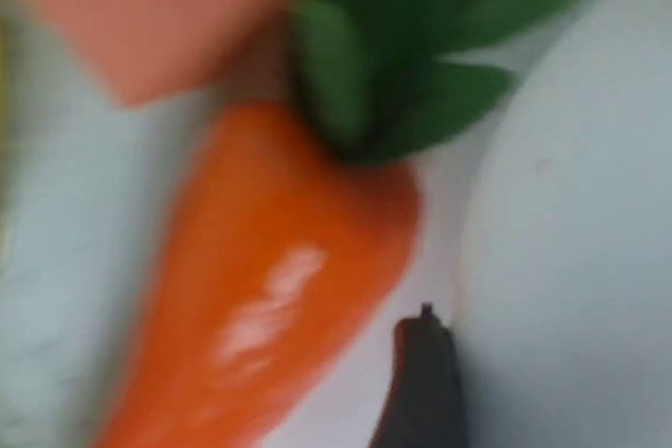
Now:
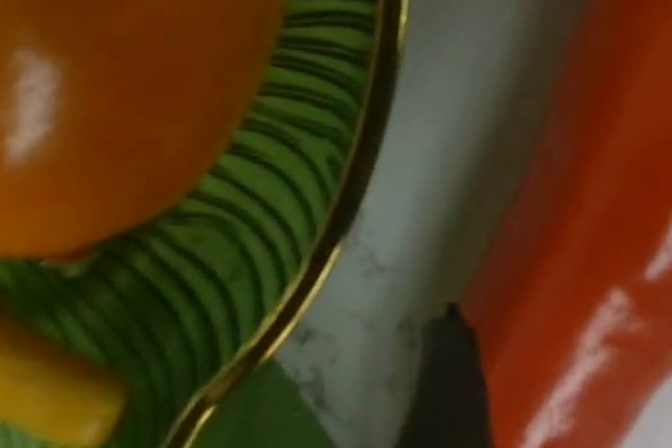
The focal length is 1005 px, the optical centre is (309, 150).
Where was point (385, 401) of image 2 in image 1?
out of view
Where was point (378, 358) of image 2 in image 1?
[66, 443]
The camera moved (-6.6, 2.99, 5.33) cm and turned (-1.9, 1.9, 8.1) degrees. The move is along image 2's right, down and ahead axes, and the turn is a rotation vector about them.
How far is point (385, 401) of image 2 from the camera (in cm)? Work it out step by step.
Same point in image 1: out of view, so can't triangulate
Depth: about 18.0 cm
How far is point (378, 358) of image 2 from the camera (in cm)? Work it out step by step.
Same point in image 1: (66, 443)
Lens distortion: small
With the camera's turn undone = (66, 443) rotated by (1.9, -1.9, -8.1) degrees = (75, 443)
Shift in x = 75 - 378 = -303 px
Pixels from centre = 75 - 309 = -234 px
Depth = (focal length * move right - pixels from centre * move ahead) / shift = (1005 * (-6.6) - (-234) * 5.33) / (-303) = (-6633 - (-1247.22)) / (-303) = -5385.78 / (-303) = 17.8 cm
